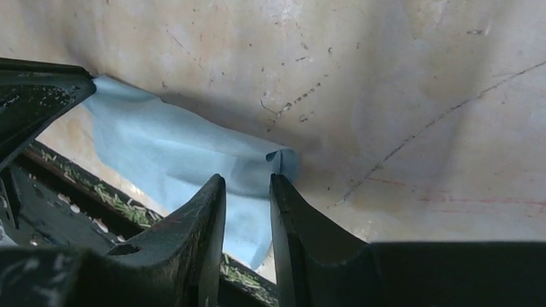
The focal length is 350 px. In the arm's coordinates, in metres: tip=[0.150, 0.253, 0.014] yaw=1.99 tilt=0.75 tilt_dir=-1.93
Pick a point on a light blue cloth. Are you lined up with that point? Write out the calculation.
Light blue cloth: pixel (165, 148)
Spot straight below the gripper: (256, 176)
Gap right in the image ≈ -0.051 m
Gap up in the image ≈ 0.001 m
Image right, in the arm's axes = (cos(yaw), sin(yaw)) = (cos(1.99), sin(1.99)) = (-0.407, 0.913)
Image up, in the arm's axes = (-sin(yaw), cos(yaw)) = (-0.913, -0.407)
Move = gap right · image right + gap up · image up = -0.051 · (-0.407, 0.913) + 0.001 · (-0.913, -0.407) = (0.020, -0.047) m
Target = tip + move = (0.150, 0.253) + (0.020, -0.047) = (0.170, 0.206) m
Distance to move = √(0.020² + (-0.047)²) = 0.051 m
Lined up (within 0.02 m)? 0.051 ≥ 0.02, so no
